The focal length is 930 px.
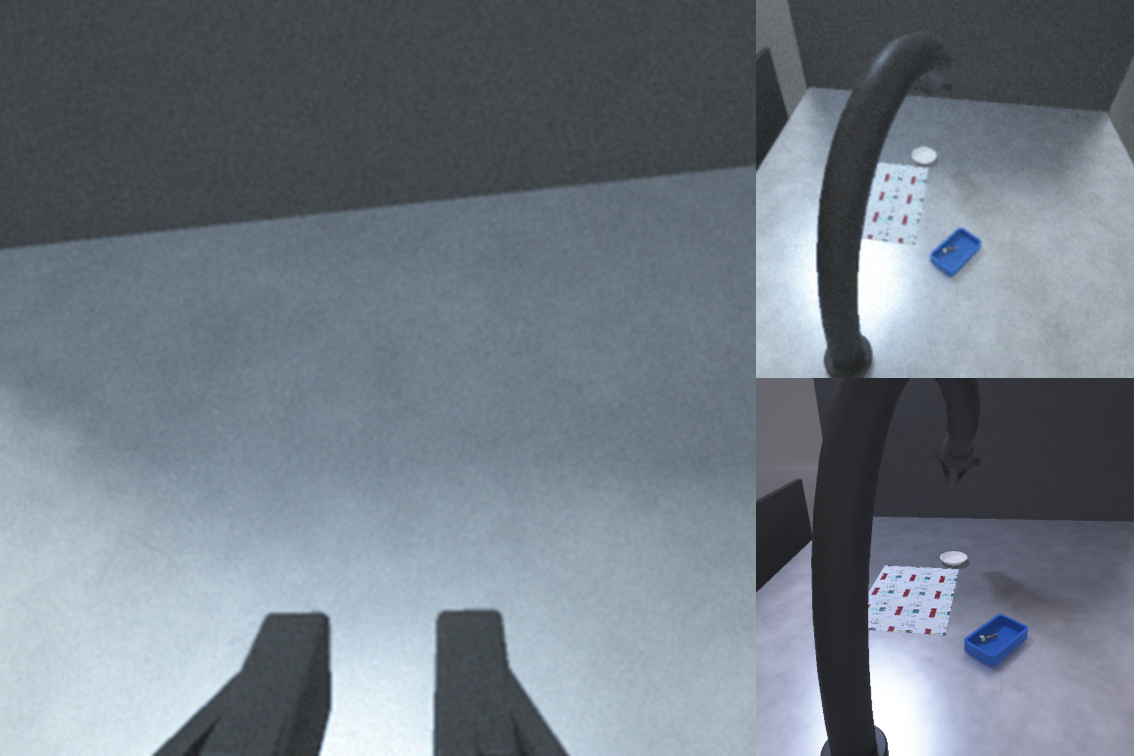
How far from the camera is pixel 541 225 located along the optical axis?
20.62 inches

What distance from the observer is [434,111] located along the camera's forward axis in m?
0.507

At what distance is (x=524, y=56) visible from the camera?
1.557 feet

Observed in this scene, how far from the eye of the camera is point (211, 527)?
448mm

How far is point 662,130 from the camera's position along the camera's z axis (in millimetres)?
502

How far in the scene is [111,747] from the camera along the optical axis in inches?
15.45

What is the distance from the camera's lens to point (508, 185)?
543mm

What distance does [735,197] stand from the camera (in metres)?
0.502
